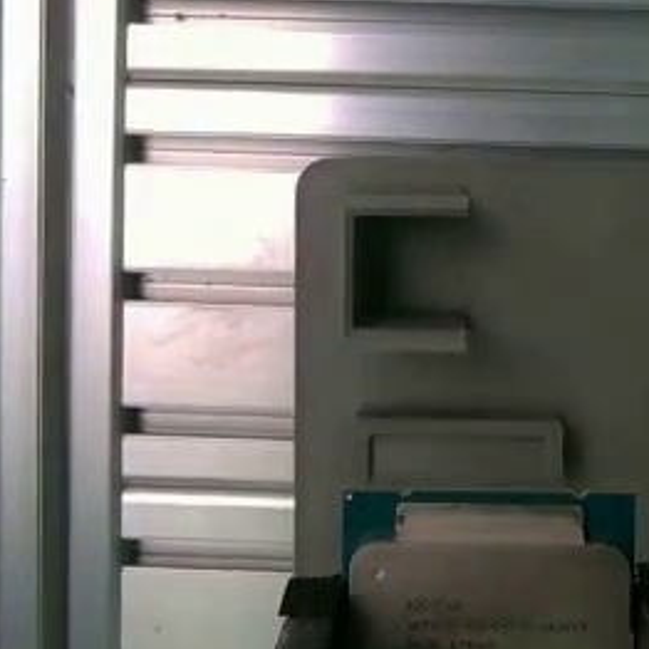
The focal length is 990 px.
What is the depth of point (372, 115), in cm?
28.4
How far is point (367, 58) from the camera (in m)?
0.283
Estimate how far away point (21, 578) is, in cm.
29.1
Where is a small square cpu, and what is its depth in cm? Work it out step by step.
Pixel: (489, 600)
Opposite edges: (352, 646), (632, 646)
Apparent size = 632 - 352 = 280 px
Real size ≈ 4.2 cm
Depth = focal length · real size / apparent size = 990 · 4.2 / 280 = 14.8 cm
